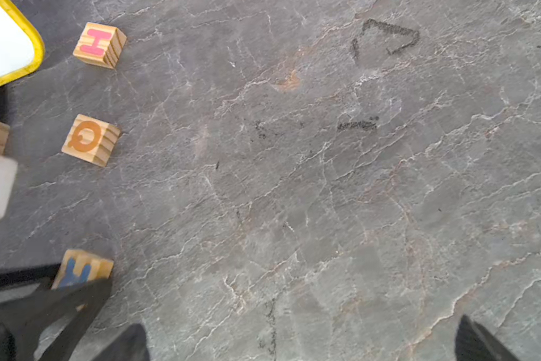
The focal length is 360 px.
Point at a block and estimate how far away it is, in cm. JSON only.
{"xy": [91, 139], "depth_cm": 26.4}
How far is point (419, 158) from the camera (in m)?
0.234
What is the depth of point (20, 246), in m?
0.266
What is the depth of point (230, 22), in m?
0.291
